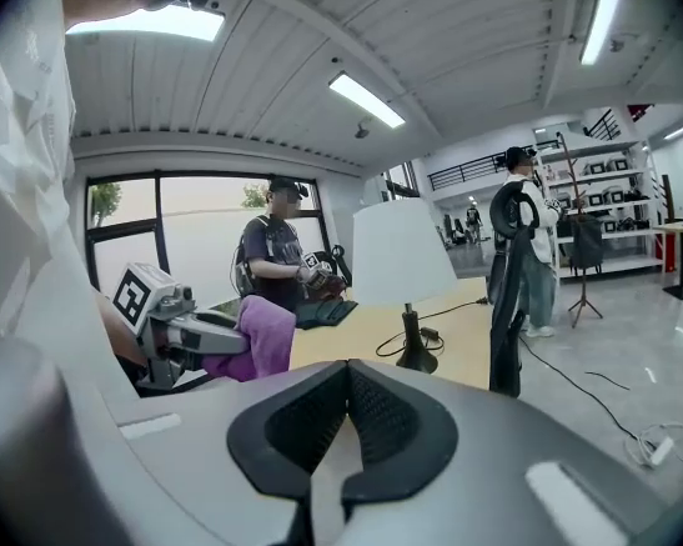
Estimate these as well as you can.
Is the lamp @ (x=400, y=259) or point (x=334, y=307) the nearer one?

It's the lamp @ (x=400, y=259).

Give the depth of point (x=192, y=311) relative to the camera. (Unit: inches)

The depth is 8.8 in.

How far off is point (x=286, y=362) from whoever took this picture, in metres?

Roughly 0.200 m.

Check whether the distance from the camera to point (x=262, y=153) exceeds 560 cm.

nope

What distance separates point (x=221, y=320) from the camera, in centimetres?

Around 24.5 cm.

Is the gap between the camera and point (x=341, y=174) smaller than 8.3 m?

yep

